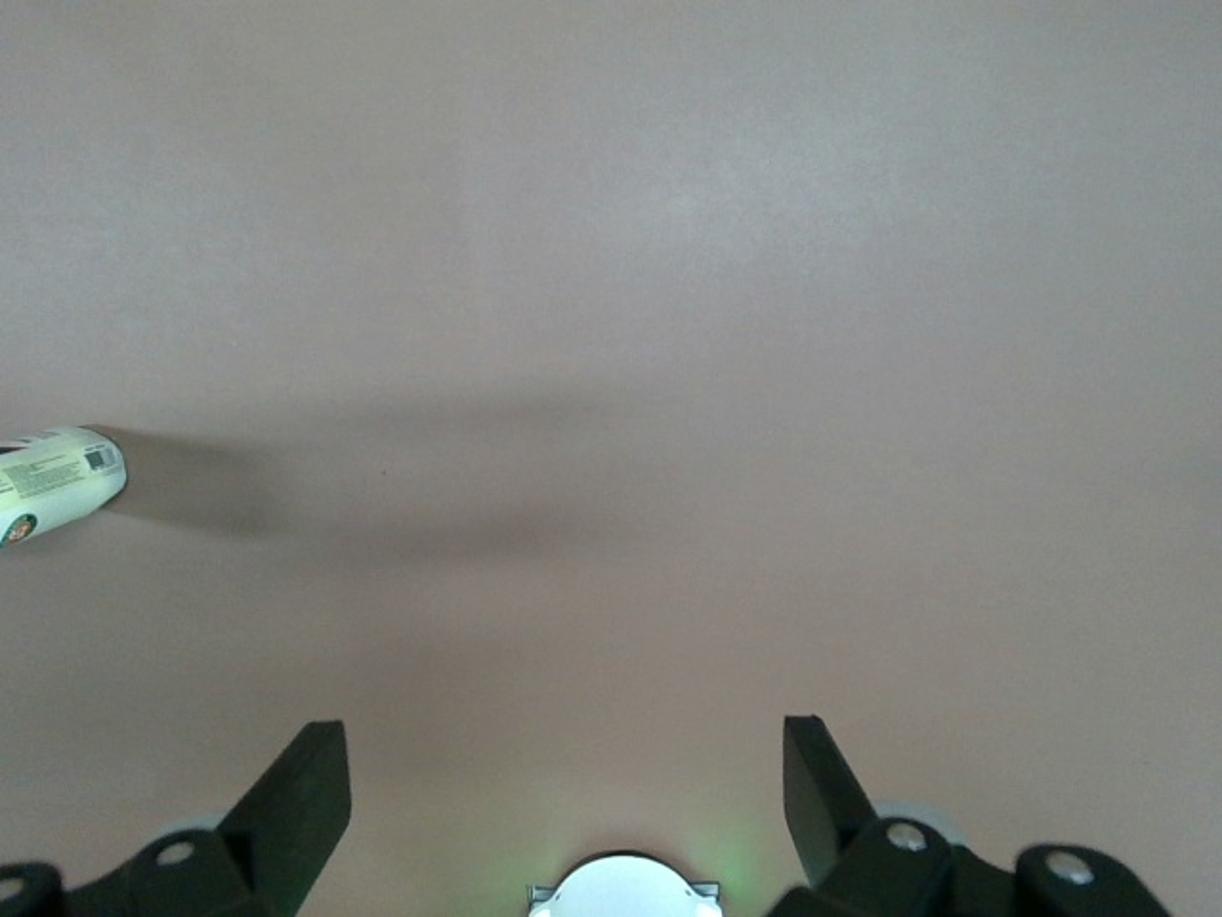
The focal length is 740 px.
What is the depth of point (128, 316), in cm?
59.2
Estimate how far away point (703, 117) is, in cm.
54.9
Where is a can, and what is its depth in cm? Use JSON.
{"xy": [62, 472], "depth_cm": 55.0}
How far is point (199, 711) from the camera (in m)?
0.678
